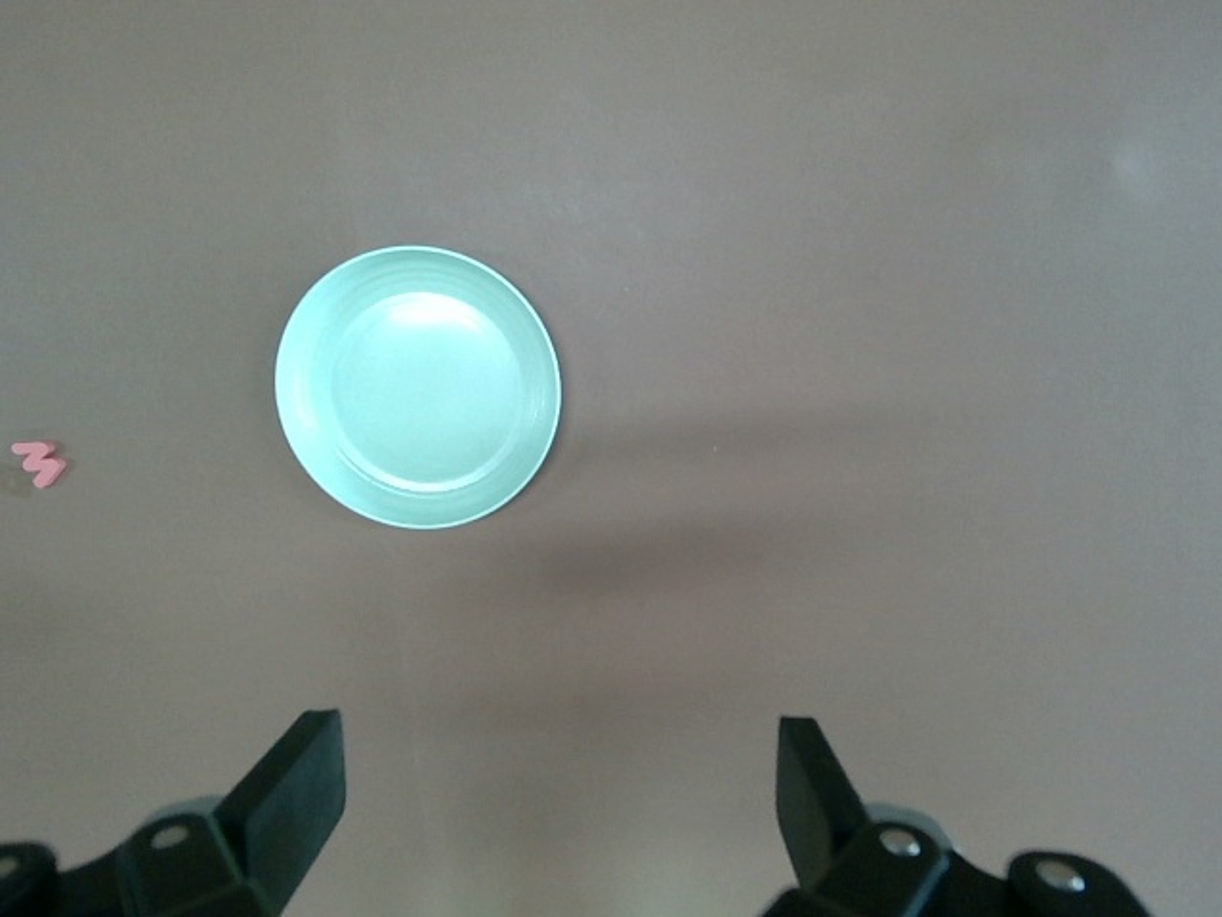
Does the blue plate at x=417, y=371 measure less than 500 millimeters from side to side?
yes
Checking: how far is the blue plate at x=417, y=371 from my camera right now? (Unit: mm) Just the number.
534
